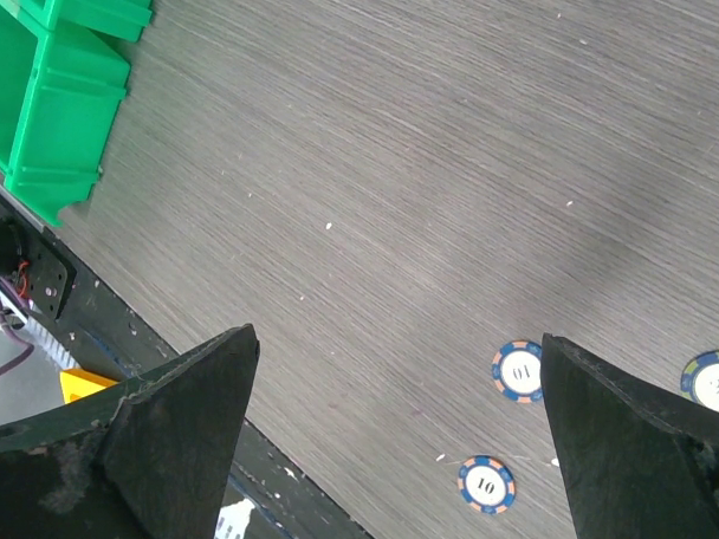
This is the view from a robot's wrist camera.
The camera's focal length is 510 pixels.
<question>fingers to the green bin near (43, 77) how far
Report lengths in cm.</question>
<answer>roughly 42.0 cm</answer>
